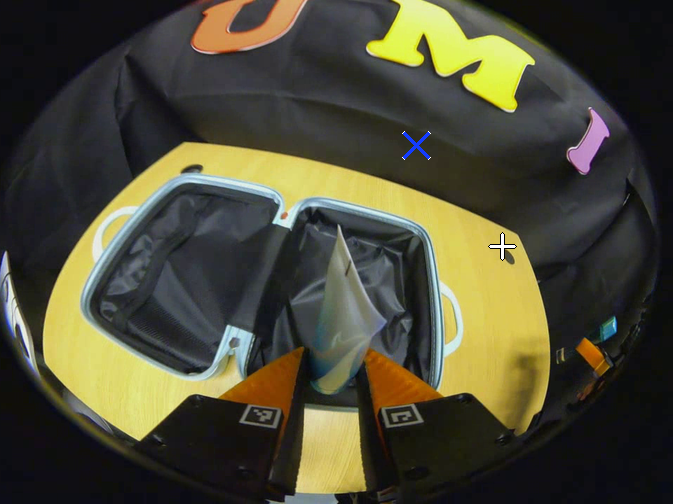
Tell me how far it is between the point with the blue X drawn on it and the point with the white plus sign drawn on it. About 39.0 centimeters.
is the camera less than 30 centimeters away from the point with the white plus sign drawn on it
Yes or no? No.
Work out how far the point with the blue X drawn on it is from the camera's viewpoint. About 41.4 centimeters.
